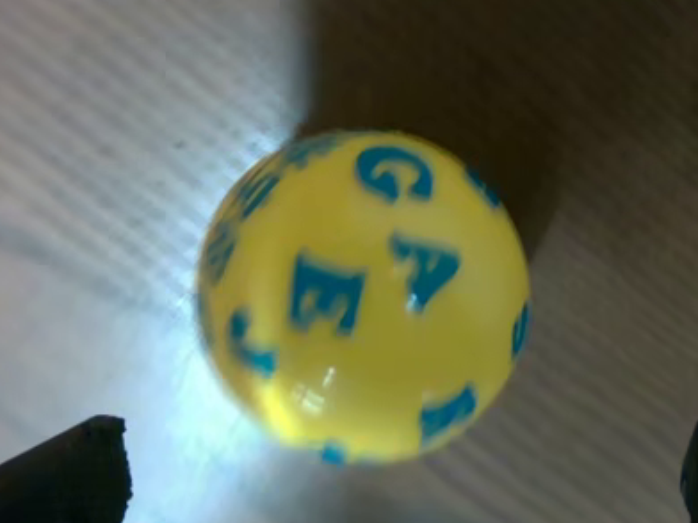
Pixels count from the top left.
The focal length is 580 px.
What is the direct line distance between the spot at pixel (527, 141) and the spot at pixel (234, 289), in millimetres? 81
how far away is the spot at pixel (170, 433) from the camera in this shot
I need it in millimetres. 184
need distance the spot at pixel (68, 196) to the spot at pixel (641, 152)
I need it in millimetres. 146
